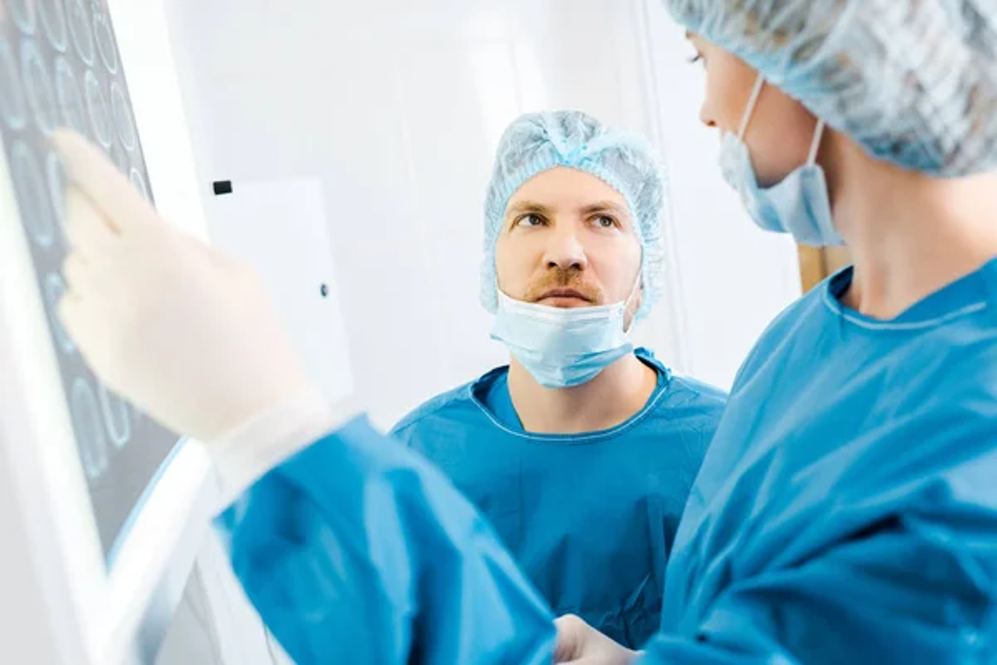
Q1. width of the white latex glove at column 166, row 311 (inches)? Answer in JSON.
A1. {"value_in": 4.1}

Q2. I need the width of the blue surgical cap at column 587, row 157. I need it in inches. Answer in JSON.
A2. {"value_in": 7.6}

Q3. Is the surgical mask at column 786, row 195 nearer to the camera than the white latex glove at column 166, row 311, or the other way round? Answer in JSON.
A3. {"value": "white latex glove"}

